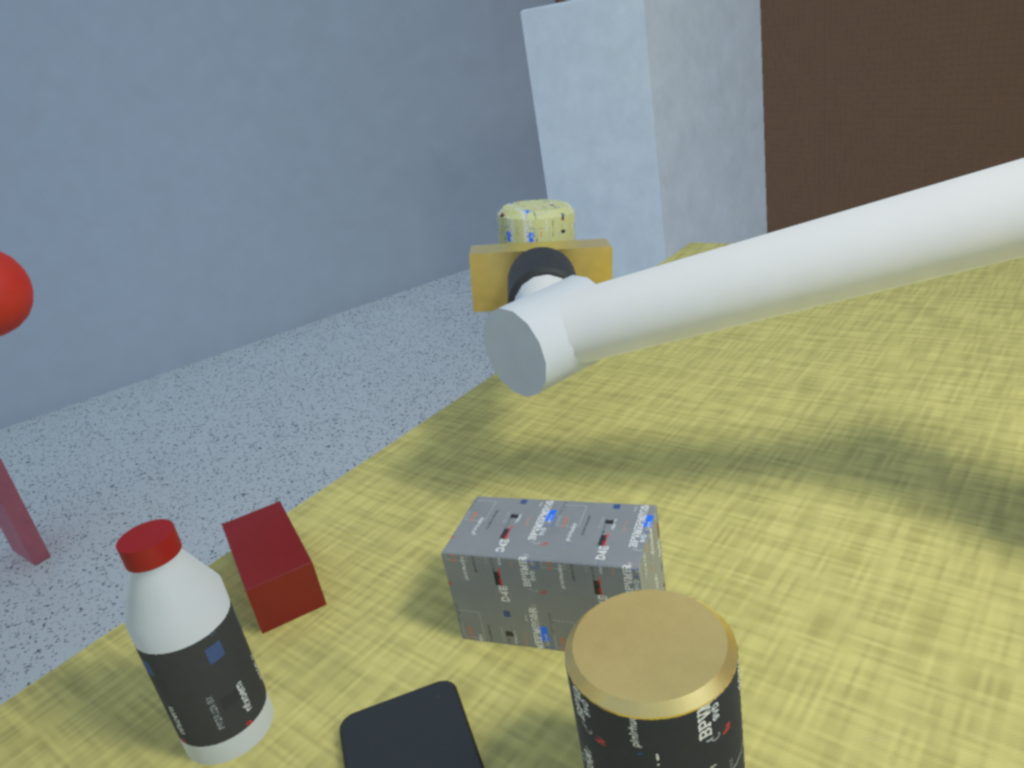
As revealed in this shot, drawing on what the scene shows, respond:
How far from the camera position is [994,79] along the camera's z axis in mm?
2428

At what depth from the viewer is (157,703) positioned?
0.51m

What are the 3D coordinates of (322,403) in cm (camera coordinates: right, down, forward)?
(-70.0, 7.2, 287.8)

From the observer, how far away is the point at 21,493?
2619mm

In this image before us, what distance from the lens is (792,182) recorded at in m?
3.19

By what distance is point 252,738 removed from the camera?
1.509 feet

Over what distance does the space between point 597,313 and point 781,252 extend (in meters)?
0.12

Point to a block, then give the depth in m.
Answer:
(273, 566), 0.555 m

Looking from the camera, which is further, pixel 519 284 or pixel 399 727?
pixel 519 284

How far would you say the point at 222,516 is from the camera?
7.419 ft

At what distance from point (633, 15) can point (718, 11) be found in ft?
1.03

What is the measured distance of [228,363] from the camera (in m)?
3.45

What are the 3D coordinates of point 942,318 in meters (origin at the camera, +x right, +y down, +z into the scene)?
(0.458, -0.070, 0.830)

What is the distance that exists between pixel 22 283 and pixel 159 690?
258 mm

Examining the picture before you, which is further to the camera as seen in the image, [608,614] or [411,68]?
[411,68]

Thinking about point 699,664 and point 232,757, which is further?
point 232,757

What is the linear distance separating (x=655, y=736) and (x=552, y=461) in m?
0.40

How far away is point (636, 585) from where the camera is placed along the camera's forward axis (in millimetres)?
445
